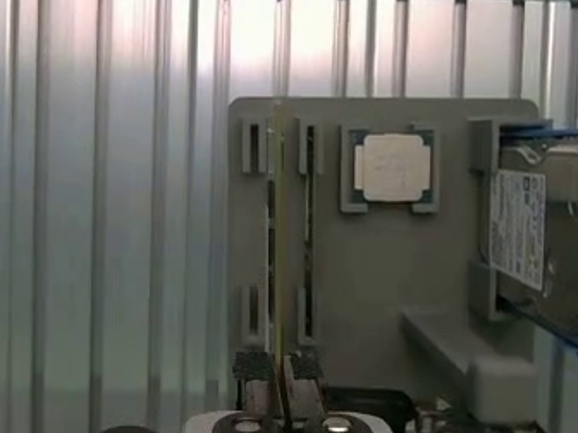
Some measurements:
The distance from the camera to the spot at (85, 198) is 44.9 cm.
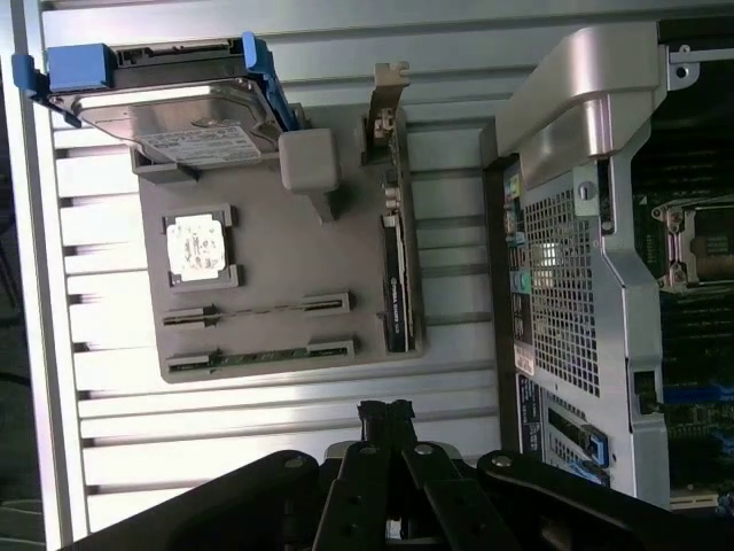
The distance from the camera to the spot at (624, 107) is 20.4 cm.
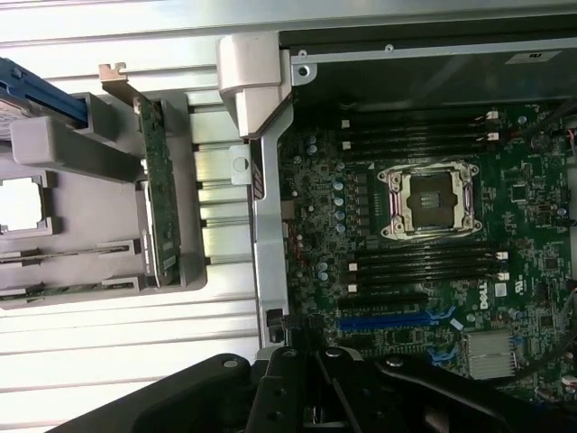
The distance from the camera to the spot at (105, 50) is 36.8 cm.
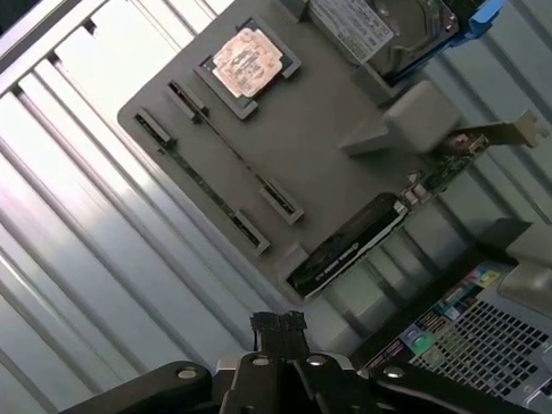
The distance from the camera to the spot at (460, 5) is 21.5 cm.
